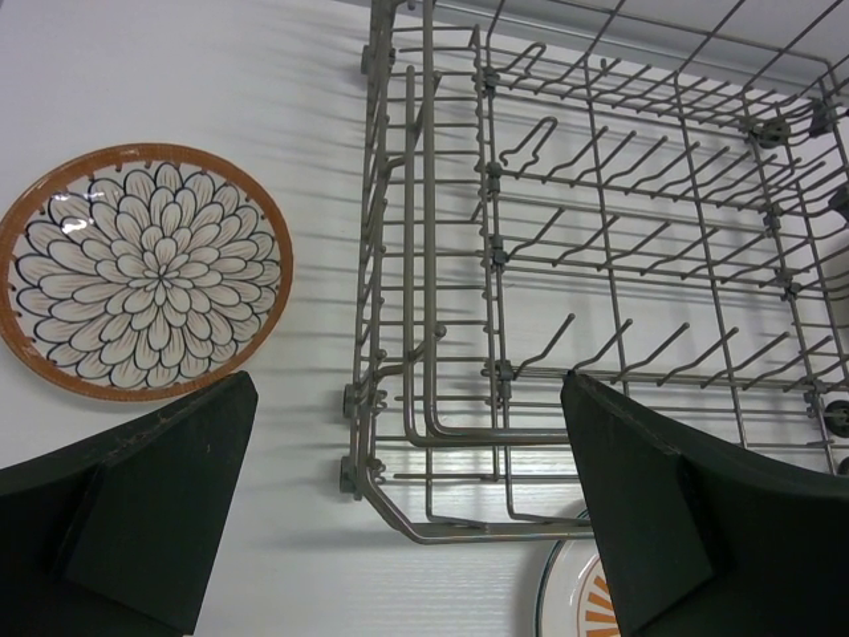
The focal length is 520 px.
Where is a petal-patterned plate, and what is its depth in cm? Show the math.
Position in the image: (146, 252)
Opposite edges: (146, 143), (146, 400)
Size in pixels = 400 − 143 = 257 px
Actual size ≈ 20.4 cm
Depth = focal length × actual size / size in pixels = 520 × 20.4 / 257 = 41.3 cm
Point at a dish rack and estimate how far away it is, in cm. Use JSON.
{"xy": [585, 268], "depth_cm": 49.7}
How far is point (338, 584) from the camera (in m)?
0.365
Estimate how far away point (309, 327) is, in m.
0.420
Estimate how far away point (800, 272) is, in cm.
51.7
